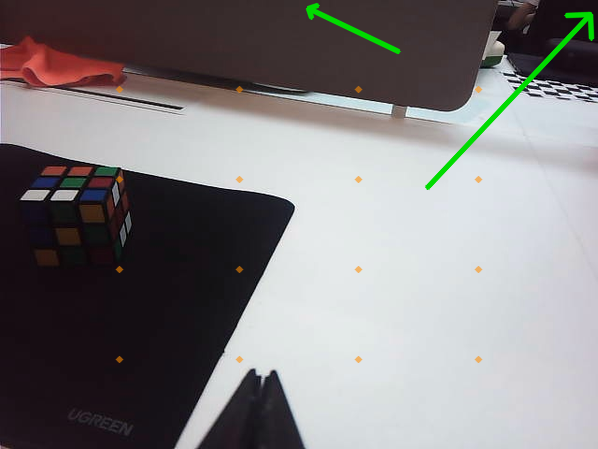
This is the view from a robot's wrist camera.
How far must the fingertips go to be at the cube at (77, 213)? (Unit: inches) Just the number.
10.1
